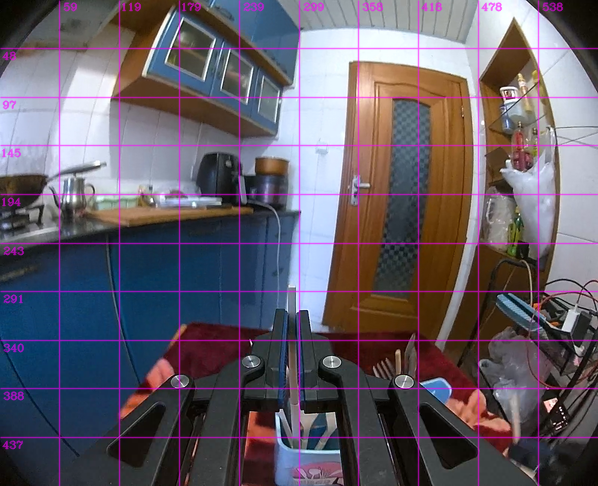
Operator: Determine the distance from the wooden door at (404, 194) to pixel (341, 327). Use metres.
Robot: 0.97 m
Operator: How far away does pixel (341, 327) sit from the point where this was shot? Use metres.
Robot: 1.53 m
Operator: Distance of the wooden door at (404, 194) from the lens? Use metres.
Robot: 1.25 m
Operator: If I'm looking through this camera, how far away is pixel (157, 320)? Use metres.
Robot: 0.62 m
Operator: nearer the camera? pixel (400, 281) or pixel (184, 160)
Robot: Pixel (184, 160)
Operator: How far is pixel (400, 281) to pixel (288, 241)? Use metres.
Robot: 0.79 m
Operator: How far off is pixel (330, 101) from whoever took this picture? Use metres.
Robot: 1.31 m
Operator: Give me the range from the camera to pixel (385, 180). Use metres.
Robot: 1.25 m
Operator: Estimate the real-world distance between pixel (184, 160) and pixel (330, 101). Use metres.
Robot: 1.03 m
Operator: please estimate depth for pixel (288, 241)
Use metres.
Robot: 1.55 m
